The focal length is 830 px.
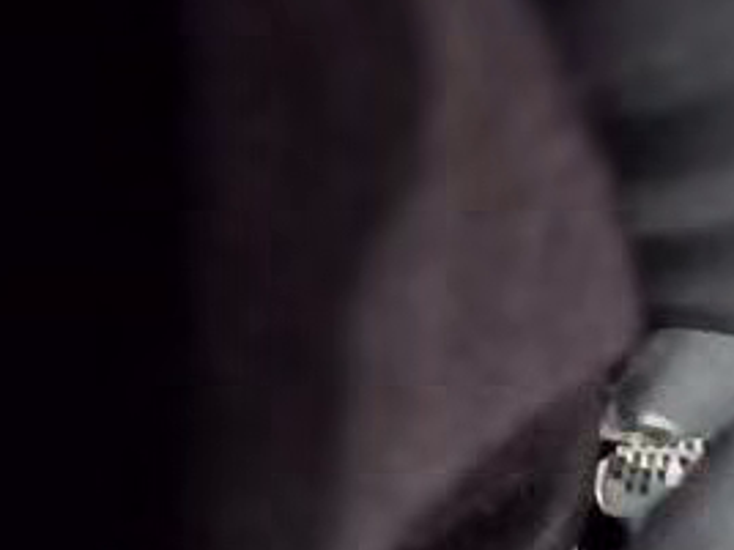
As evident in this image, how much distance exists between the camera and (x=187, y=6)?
0.149ft

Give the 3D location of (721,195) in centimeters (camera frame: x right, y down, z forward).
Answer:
(2.6, -0.5, 6.4)

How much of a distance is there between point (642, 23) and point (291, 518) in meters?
0.039

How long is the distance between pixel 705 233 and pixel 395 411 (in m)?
0.028

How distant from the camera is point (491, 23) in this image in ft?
0.183

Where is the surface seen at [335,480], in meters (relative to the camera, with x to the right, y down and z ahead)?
(-0.002, 0.016, 0.063)

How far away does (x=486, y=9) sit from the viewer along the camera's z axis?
55mm

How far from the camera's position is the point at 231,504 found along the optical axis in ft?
0.172

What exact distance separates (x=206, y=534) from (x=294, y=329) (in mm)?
15

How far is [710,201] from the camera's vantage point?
0.064 meters

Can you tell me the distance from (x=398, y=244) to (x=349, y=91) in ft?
0.037

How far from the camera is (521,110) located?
61mm

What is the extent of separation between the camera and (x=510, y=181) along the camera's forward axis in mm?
65

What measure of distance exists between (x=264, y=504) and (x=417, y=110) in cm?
2.8

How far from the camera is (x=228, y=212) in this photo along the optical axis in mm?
49

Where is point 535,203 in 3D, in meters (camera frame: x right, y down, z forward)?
(0.014, -0.006, 0.069)

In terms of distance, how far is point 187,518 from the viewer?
0.165 feet
